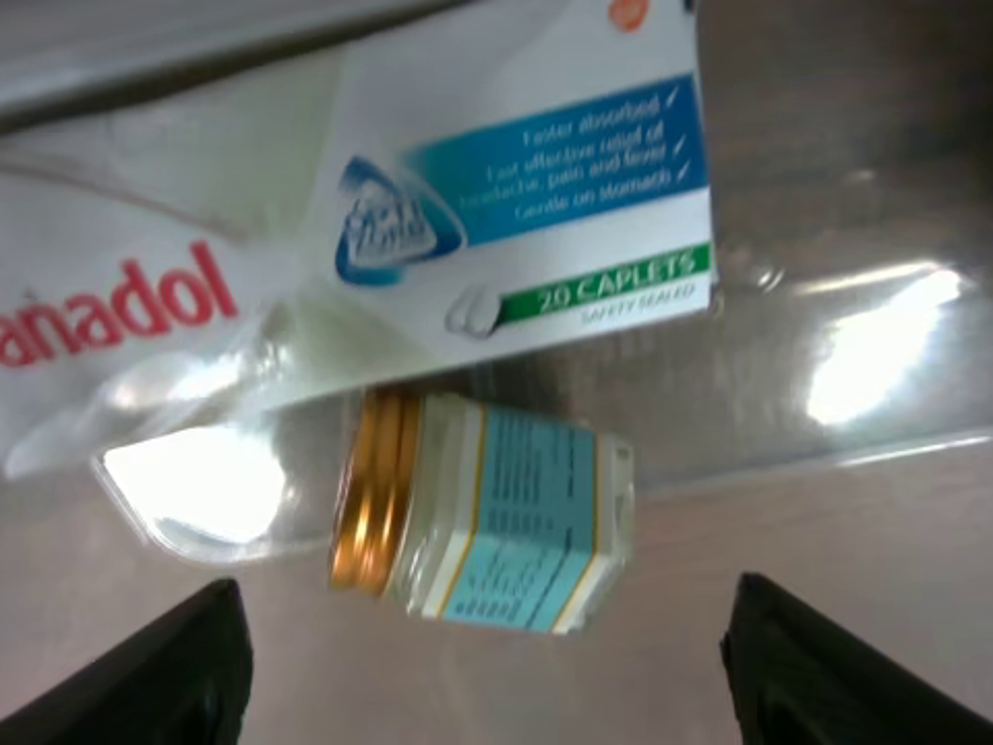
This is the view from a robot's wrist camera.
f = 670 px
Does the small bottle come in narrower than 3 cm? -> no
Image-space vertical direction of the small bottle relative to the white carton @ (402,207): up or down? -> down
